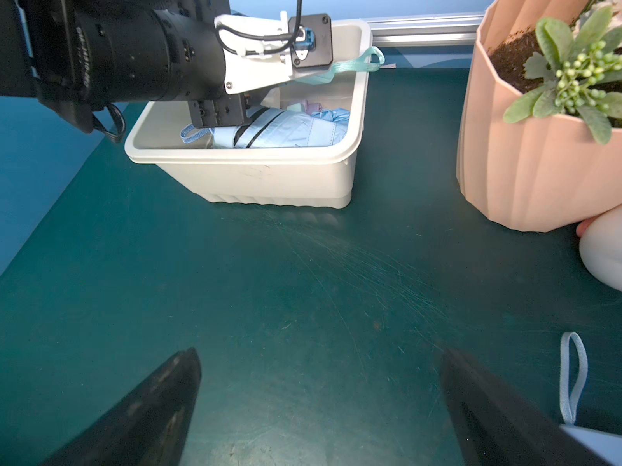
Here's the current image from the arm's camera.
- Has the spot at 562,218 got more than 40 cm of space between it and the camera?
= Nope.
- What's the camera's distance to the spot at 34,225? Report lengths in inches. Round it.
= 21
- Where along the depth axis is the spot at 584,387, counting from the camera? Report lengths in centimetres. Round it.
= 25
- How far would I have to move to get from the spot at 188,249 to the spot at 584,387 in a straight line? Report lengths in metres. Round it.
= 0.50
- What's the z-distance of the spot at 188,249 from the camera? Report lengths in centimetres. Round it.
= 42
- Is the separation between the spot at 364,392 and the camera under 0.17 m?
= Nope.
